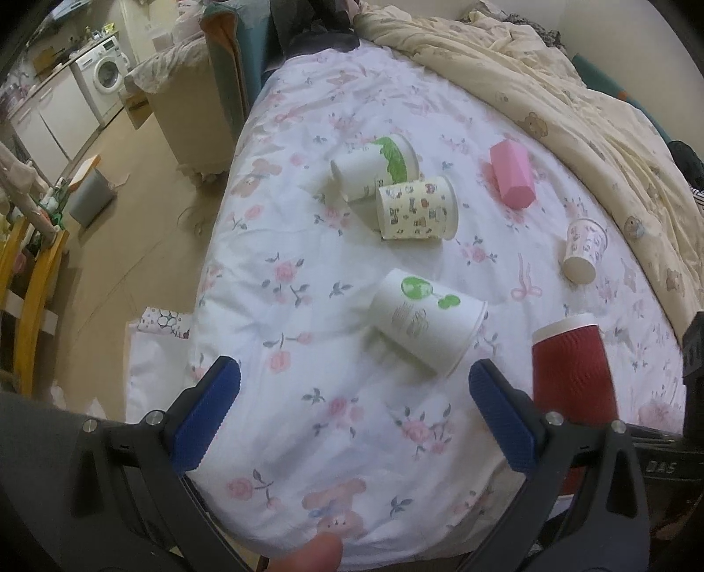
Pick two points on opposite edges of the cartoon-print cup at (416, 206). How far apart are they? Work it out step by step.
Actual size ≈ 5.8 cm
Edges: (415, 180), (419, 239)
Size in the image = sqrt((419 - 415)^2 + (239 - 180)^2) = 59 px
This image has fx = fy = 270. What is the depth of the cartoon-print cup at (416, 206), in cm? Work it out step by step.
Depth = focal length * actual size / size in the image = 270 * 5.8 / 59 = 26.5 cm
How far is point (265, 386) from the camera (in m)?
0.197
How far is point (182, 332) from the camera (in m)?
0.520
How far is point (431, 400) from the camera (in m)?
0.214
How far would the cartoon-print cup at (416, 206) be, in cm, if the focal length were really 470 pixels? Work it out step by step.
Depth = focal length * actual size / size in the image = 470 * 5.8 / 59 = 46.2 cm
